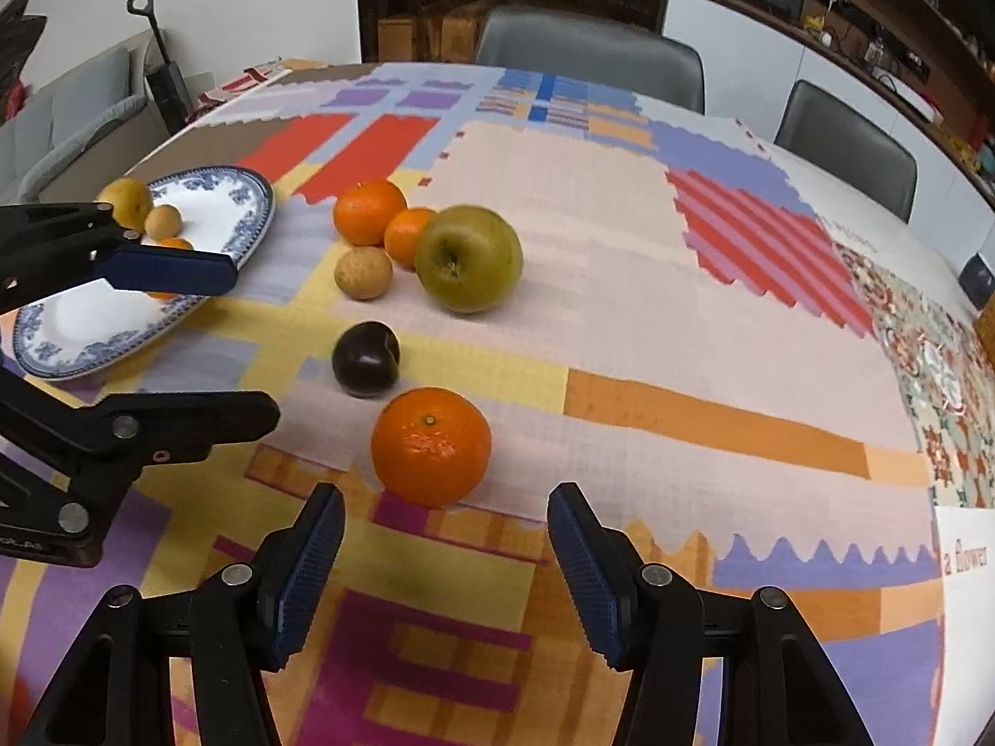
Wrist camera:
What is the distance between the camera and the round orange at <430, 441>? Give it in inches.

The depth is 5.1 inches.

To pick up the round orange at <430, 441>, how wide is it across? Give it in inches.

Close to 1.5 inches.

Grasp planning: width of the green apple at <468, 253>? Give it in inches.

Roughly 1.8 inches.

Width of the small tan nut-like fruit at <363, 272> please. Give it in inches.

The small tan nut-like fruit at <363, 272>: about 1.1 inches.

